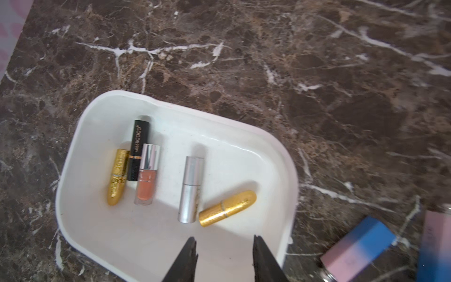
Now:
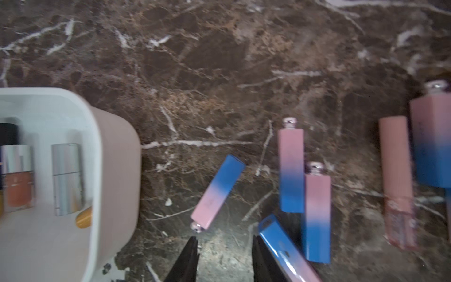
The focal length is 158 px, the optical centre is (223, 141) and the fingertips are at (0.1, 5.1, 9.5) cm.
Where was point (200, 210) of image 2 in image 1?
[338, 265]
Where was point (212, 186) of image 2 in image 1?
[355, 247]
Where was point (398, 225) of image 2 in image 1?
out of view
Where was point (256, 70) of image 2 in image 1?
[411, 143]
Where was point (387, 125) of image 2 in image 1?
out of view
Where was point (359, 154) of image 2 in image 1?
out of view
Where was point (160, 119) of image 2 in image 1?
[295, 160]
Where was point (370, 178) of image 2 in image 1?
out of view
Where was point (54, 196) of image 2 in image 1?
[179, 202]
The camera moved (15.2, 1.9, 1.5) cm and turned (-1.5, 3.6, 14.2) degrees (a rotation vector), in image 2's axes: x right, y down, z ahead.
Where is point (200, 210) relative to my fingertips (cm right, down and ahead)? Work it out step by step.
Same point in image 1: (338, 265)
Lens distortion: small
With the camera's turn undone = (338, 265) rotated by (1.5, -3.6, -14.2) degrees = (346, 224)
Disparity in x = 346 - 200 = 146 px
Pixels from centre = 346 - 223 = 123 px
Depth = (focal length * move right - pixels from centre * move ahead) / disparity = (158 * 15.2 - 123 * 1.5) / 146 = (2401.6 - 184.5) / 146 = 2217.1 / 146 = 15.2 cm
Right of the camera ≈ -2.3 cm
Down from the camera ≈ 6.2 cm
From the fingertips = (right, down, depth) - fingertips = (-2.3, 6.2, 15.2) - (0.1, 5.1, 9.5) = (-2.4, 1.1, 5.7) cm
Would closing now pinch that exact spot? no
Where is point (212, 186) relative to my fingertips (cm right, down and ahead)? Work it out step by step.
Same point in image 1: (355, 247)
Lens distortion: small
With the camera's turn undone = (355, 247) rotated by (1.5, -3.6, -14.2) degrees = (357, 204)
Disparity in x = 357 - 212 = 145 px
Pixels from centre = 357 - 223 = 134 px
Depth = (focal length * move right - pixels from centre * move ahead) / disparity = (158 * 15.2 - 134 * 1.5) / 145 = (2401.6 - 201) / 145 = 2200.6 / 145 = 15.2 cm
Right of the camera ≈ -1.1 cm
Down from the camera ≈ 4.0 cm
From the fingertips = (right, down, depth) - fingertips = (-1.1, 4.0, 15.2) - (0.1, 5.1, 9.5) = (-1.2, -1.1, 5.7) cm
Would closing now pinch that exact spot? no
